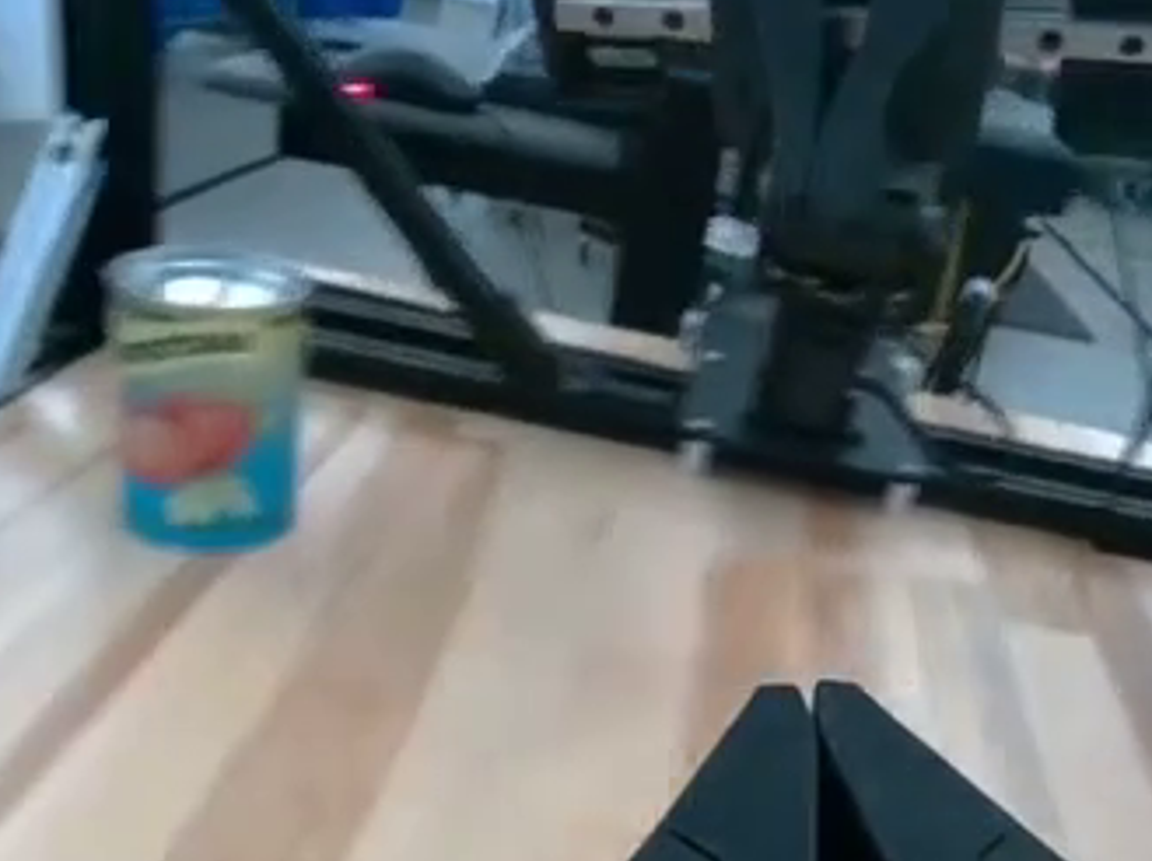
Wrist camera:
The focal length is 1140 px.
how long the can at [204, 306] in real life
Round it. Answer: That's around 11 centimetres.
